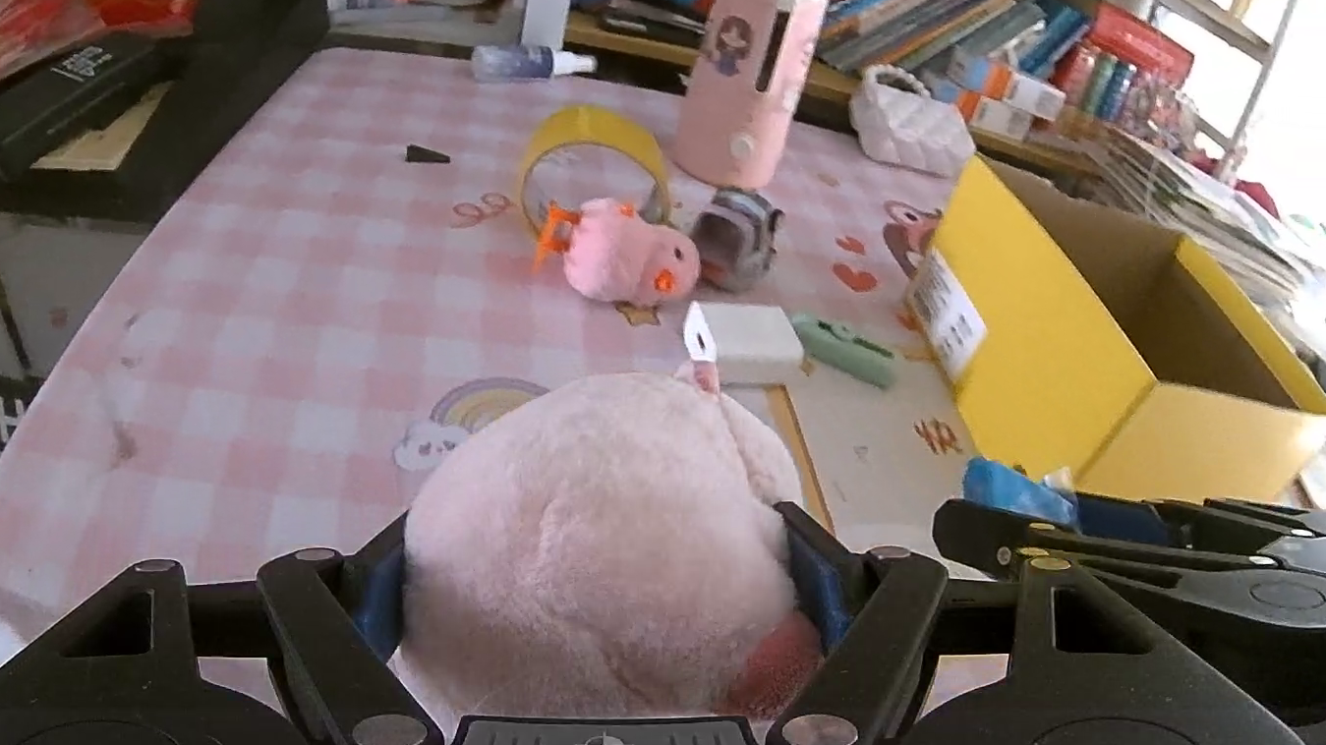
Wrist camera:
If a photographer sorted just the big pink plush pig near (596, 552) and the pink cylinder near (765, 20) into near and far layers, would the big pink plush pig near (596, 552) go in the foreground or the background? The foreground.
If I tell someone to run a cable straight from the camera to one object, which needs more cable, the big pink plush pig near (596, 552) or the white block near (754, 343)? The white block.
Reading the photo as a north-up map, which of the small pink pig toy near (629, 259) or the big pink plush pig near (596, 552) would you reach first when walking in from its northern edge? The small pink pig toy.
